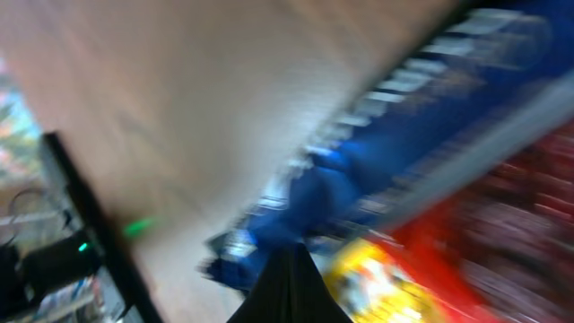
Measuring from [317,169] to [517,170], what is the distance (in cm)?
5.5

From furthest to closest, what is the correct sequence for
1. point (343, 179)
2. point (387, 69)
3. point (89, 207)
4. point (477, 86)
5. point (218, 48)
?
1. point (89, 207)
2. point (218, 48)
3. point (387, 69)
4. point (343, 179)
5. point (477, 86)

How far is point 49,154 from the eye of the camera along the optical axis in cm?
44.2

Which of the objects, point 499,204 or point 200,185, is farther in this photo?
point 200,185

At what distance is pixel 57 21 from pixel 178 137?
0.273m

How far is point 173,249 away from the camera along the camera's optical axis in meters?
0.324

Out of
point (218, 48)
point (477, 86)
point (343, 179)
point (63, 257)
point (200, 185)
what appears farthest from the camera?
point (63, 257)

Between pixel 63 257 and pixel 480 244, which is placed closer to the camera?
pixel 480 244

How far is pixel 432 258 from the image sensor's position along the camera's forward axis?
9.4 cm

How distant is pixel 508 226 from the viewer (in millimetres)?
81

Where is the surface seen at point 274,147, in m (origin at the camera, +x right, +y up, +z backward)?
(-0.007, 0.009, -0.213)

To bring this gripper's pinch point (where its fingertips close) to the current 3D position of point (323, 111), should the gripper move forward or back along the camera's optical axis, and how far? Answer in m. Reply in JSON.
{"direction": "forward", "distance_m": 0.090}

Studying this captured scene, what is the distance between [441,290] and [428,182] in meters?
0.041

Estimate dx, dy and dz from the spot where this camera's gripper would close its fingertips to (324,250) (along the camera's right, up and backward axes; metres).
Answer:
(0.014, 0.003, -0.006)

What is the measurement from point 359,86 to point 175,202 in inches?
8.82

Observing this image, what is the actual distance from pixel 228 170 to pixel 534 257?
0.205 meters

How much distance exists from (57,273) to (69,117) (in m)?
0.214

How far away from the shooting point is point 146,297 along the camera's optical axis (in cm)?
38.5

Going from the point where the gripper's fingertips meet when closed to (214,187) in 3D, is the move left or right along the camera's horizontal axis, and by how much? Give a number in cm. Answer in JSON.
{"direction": "left", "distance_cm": 6.2}

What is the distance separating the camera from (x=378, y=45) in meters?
0.157

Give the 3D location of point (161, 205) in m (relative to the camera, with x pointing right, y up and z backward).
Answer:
(-0.135, -0.049, -0.319)

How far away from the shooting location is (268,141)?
0.215 m

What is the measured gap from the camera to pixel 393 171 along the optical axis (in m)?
0.082

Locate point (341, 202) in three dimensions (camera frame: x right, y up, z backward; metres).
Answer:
(0.018, -0.013, -0.092)

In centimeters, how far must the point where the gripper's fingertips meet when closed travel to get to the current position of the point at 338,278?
7.1

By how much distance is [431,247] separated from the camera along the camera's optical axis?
94 millimetres

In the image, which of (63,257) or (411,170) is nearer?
(411,170)
